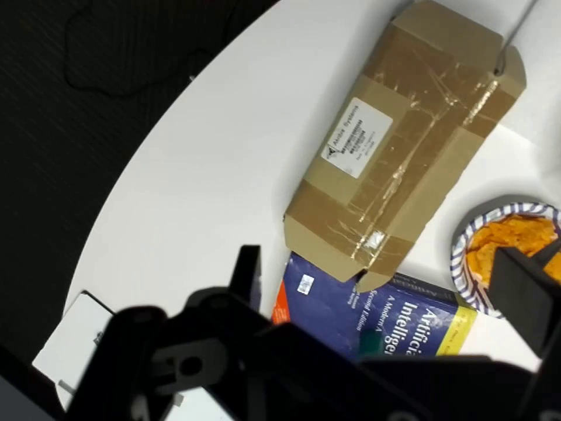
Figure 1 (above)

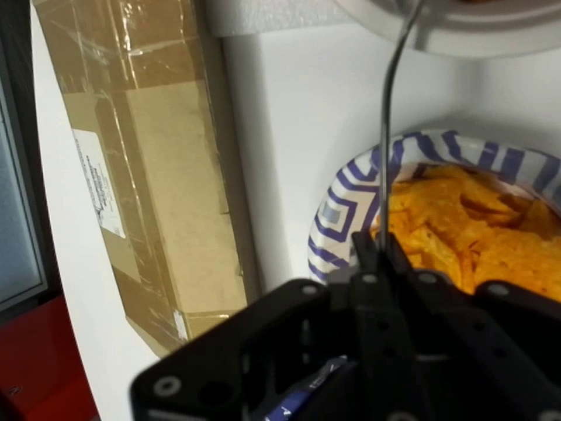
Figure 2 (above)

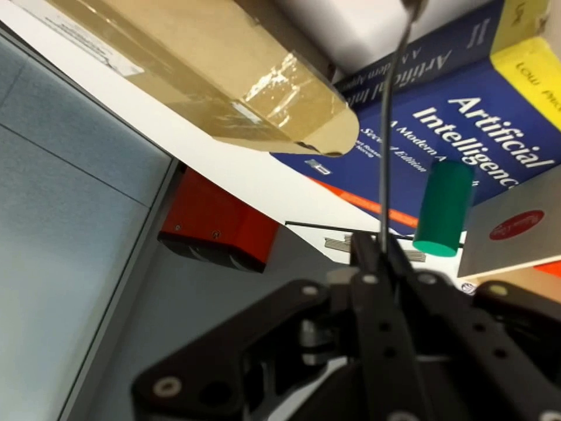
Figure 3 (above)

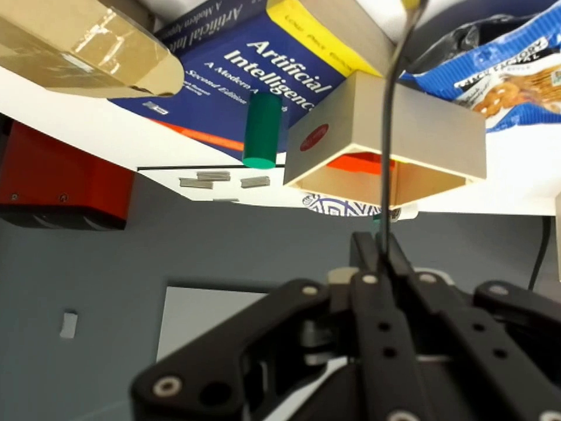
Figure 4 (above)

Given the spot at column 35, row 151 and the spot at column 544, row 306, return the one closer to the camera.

The spot at column 544, row 306.

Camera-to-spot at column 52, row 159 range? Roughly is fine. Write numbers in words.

Two thousand ninety-six millimetres.

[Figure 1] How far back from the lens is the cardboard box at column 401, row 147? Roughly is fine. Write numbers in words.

Four hundred fifty-five millimetres.

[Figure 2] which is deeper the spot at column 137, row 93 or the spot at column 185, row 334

The spot at column 185, row 334.

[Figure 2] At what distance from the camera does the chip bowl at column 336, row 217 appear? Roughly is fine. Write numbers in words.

Two hundred twenty-five millimetres.

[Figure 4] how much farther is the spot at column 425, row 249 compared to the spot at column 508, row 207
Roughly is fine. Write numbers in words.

One thousand twenty-six millimetres.

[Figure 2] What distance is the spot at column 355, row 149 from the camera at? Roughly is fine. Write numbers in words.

Two hundred forty-one millimetres.

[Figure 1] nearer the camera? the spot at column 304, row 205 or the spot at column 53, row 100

The spot at column 304, row 205.

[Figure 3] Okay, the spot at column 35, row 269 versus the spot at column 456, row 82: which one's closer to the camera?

The spot at column 456, row 82.

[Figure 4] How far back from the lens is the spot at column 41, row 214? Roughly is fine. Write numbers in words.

Two thousand sixty-three millimetres.

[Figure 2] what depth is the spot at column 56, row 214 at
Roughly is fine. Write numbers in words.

Five hundred two millimetres.

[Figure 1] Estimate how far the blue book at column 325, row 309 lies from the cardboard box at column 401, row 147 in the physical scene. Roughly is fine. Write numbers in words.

Two hundred thirty-two millimetres.

